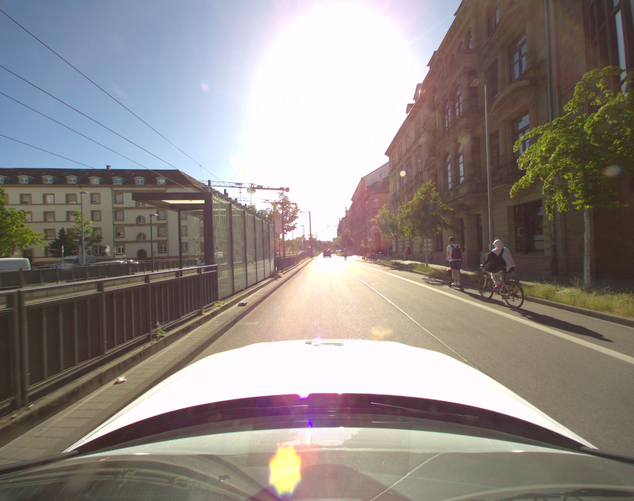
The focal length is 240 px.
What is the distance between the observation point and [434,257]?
22.0 meters

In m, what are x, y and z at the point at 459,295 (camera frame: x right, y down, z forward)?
(4.58, 1.51, 7.85)

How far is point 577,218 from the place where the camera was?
9.57 metres

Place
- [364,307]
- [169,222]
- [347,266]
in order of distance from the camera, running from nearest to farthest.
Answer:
[364,307]
[347,266]
[169,222]

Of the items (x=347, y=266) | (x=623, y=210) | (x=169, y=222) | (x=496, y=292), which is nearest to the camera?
(x=496, y=292)

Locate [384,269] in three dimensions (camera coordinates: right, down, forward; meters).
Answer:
(4.95, 1.59, 18.66)

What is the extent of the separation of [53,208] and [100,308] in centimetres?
6185

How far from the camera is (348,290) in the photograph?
881 cm

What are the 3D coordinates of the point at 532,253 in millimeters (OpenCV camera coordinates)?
(10366, 214, 11638)

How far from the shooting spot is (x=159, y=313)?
3632 mm

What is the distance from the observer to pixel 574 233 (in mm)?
9716

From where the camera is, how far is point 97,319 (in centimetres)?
262

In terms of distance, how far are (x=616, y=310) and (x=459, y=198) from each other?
11.2 metres

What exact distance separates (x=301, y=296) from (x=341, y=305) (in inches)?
71.5

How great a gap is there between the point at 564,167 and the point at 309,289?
871cm

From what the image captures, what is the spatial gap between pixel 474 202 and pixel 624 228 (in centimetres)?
624

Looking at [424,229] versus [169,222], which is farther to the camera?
[169,222]

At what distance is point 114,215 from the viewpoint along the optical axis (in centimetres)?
4429

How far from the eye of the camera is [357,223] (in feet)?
249

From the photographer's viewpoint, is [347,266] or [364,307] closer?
[364,307]

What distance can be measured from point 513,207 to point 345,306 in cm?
1227

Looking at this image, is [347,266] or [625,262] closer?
[625,262]

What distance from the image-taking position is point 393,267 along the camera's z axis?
20.5 meters
